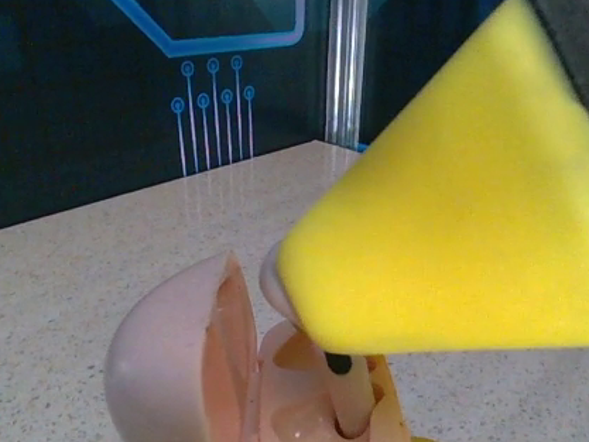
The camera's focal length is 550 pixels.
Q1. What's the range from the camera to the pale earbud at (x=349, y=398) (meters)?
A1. 0.070m

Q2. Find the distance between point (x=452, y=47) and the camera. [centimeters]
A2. 72.0cm

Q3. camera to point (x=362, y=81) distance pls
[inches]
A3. 32.6in

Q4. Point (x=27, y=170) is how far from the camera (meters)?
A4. 0.561m

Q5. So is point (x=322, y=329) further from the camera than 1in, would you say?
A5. yes

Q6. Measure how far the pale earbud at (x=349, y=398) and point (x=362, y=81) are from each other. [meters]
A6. 0.797m

